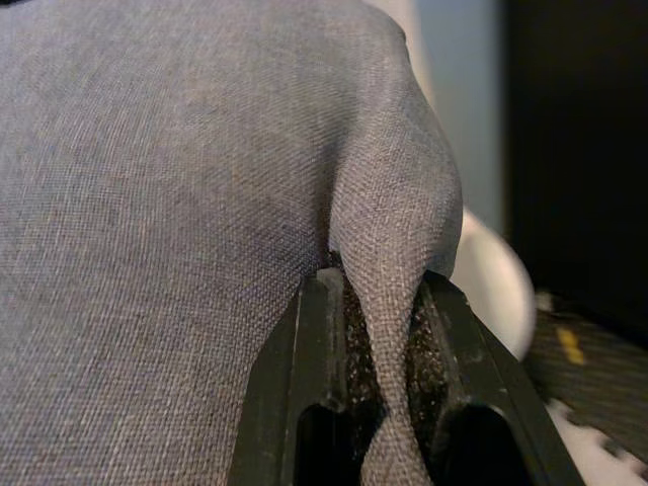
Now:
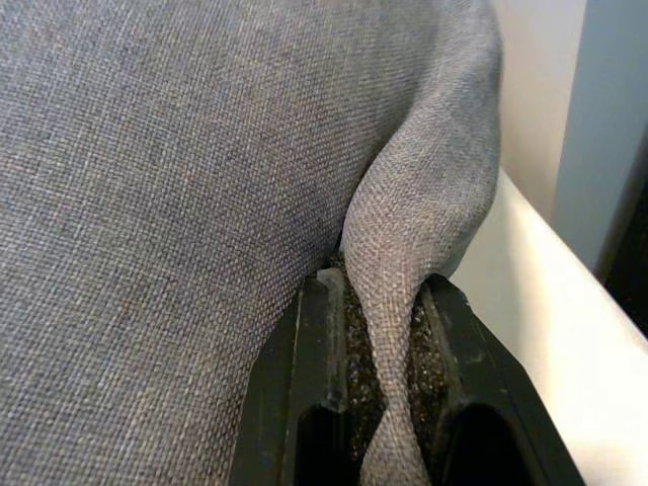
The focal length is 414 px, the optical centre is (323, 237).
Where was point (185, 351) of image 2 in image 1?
moved
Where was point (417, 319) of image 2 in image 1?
on the gripper
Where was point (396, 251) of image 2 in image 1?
moved
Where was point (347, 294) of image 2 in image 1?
on the gripper
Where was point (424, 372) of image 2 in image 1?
on the gripper
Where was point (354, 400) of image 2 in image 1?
on the gripper
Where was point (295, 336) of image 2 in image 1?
on the gripper
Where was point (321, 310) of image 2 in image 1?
on the gripper
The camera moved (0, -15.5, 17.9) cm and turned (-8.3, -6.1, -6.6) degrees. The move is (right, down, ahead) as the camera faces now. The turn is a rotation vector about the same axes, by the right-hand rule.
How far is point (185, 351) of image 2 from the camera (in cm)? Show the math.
Same point in image 1: it moved, so can't triangulate
Depth by eye ≈ 7.6 cm
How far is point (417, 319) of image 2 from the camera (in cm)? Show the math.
Same point in image 1: it moves with the camera, so can't triangulate
Depth by eye ≈ 7.1 cm
